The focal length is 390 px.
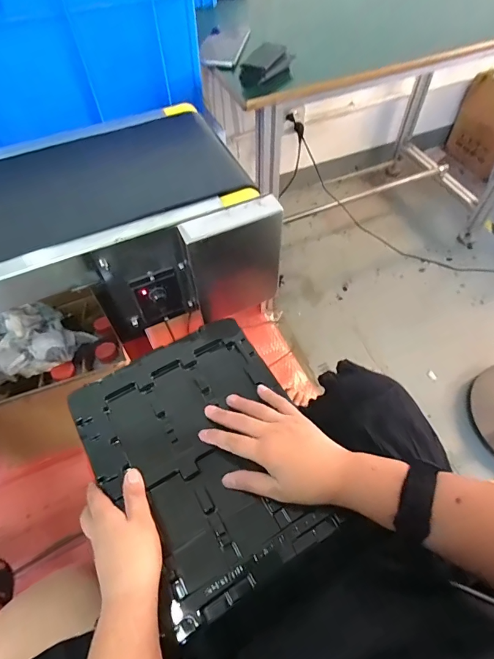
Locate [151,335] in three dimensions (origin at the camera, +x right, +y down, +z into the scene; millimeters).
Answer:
(-216, 15, 880)

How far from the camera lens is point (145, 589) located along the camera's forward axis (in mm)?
319

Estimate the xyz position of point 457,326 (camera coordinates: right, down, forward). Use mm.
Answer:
(715, -11, 1319)

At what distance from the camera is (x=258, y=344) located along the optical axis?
1.218 m

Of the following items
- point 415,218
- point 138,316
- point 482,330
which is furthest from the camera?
point 415,218

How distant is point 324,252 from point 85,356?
37.97 inches

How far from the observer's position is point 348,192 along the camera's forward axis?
5.519ft

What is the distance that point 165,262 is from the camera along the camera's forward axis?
48.2 cm

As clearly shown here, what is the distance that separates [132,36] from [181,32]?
8.0 cm

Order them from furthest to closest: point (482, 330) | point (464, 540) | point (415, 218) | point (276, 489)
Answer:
point (415, 218) → point (482, 330) → point (276, 489) → point (464, 540)

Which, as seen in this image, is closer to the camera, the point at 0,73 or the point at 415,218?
the point at 0,73

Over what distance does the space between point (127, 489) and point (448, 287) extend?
136.1cm

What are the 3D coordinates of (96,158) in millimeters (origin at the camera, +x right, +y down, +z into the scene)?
(-258, -294, 663)

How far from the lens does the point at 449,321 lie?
4.374ft

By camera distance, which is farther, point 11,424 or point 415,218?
point 415,218

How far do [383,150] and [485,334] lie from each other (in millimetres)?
973

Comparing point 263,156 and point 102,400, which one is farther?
point 263,156

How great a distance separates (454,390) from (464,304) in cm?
35.3

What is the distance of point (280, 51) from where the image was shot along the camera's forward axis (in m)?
0.679

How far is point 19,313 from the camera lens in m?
0.898

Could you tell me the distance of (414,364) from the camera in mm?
1240

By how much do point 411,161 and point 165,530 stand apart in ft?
5.461

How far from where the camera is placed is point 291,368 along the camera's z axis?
118.5cm
